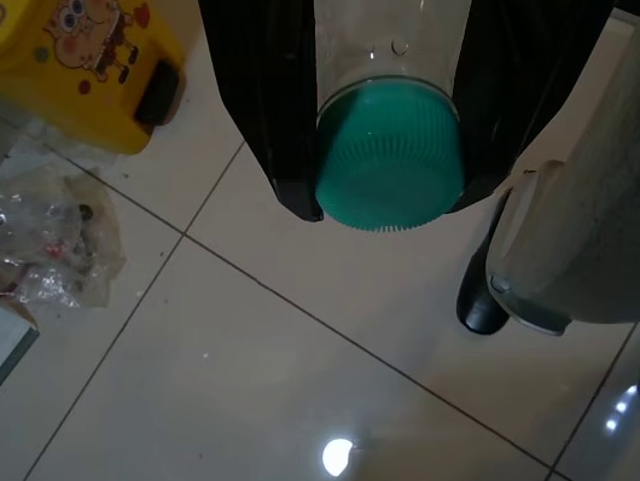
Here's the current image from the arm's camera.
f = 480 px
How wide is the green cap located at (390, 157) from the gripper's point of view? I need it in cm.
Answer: 2.5 cm.
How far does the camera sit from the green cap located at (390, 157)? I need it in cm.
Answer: 7.9 cm.
